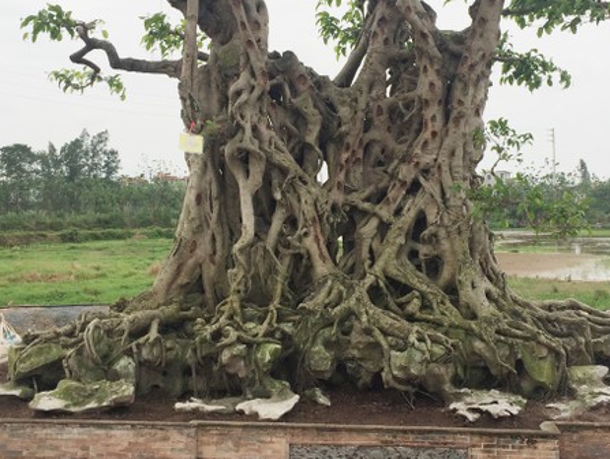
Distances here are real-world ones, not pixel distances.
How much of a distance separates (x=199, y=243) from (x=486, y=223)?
2432 mm

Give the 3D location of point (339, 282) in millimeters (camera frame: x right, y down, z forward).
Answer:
(267, 403, 6146)

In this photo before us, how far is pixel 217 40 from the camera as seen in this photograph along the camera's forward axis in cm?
716

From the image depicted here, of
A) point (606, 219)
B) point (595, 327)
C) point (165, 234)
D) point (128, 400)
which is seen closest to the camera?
point (128, 400)

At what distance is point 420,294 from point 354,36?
354 cm

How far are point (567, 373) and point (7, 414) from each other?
12.6 feet

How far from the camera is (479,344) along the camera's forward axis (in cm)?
555

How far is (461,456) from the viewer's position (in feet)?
14.5

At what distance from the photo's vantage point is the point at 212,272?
6.56m

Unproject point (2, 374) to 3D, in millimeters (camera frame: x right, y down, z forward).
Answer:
(-2451, 1168, 6619)

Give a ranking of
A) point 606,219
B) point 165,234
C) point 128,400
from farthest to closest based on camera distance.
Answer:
point 606,219 > point 165,234 > point 128,400

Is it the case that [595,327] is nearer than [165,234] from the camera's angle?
Yes

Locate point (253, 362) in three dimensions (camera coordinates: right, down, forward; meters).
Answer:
(-0.35, 0.91, 5.52)

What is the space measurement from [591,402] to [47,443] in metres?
3.45

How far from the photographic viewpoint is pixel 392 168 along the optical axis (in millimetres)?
6881

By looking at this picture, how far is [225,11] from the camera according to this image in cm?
700

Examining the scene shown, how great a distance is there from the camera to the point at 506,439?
4393 mm

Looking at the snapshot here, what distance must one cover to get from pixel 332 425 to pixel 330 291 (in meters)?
1.67

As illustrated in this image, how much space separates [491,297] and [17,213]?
38.2 meters

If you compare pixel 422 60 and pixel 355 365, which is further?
pixel 422 60

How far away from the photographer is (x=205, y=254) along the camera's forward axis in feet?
21.7

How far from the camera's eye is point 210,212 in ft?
22.0
